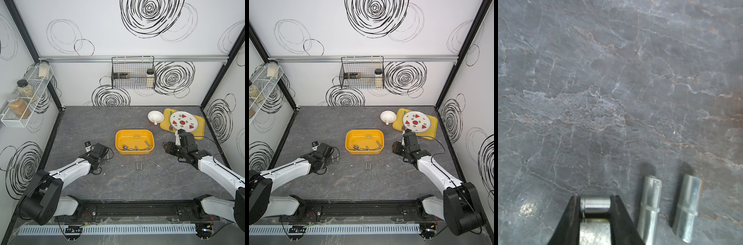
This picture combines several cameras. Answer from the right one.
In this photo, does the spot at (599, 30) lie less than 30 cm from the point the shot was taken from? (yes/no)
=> yes
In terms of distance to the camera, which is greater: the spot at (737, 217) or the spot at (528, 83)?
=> spot at (737, 217)
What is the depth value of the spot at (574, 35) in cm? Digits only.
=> 12.8
